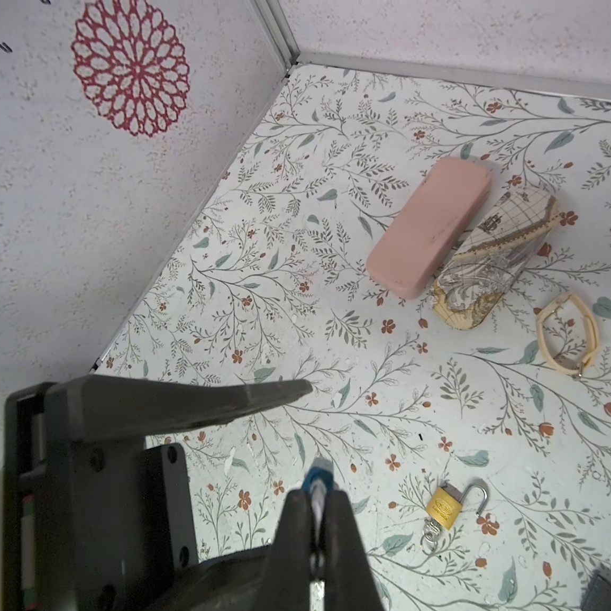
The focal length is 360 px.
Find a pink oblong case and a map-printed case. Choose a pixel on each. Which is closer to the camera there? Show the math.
Pink oblong case: at (427, 225), depth ≈ 39.8 cm
Map-printed case: at (495, 258), depth ≈ 35.0 cm
Compare the depths: 35.0 < 39.8
Answer: map-printed case
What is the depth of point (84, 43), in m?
0.474
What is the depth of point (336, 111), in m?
0.566
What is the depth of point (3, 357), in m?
0.551
